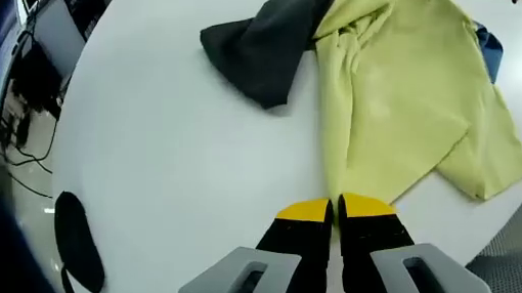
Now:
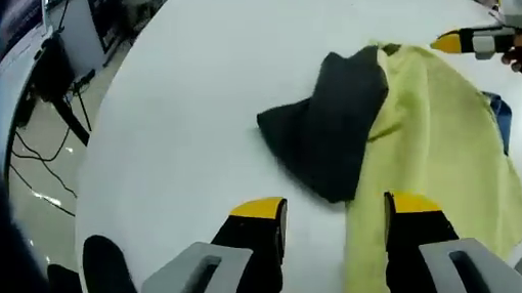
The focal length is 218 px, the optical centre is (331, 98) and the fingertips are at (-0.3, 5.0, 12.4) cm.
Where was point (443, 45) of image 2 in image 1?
out of view
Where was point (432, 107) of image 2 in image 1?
[399, 26]
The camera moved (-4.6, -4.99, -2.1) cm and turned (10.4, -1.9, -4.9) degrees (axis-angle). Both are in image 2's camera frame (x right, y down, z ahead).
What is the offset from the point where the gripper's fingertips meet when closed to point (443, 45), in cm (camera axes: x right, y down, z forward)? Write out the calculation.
In image 1: out of view, so can't triangulate
Depth by eye ≈ 28.7 cm
Right of the camera ≈ 16.7 cm
Down from the camera ≈ -7.8 cm
From the fingertips = (right, down, depth) - fingertips = (16.7, -7.8, 28.7) - (-0.3, 5.0, 12.4) = (17.0, -12.8, 16.3) cm
Would the fingertips close on that exact spot? no
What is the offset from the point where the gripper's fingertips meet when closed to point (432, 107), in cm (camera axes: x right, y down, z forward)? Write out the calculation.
In image 1: (399, 26)
Lens distortion: too large to triangulate
Depth by eye ≈ 30.0 cm
Right of the camera ≈ 15.1 cm
Down from the camera ≈ 1.3 cm
From the fingertips = (right, down, depth) - fingertips = (15.1, 1.3, 30.0) - (-0.3, 5.0, 12.4) = (15.4, -3.7, 17.6) cm
Would the fingertips close on that exact spot? no
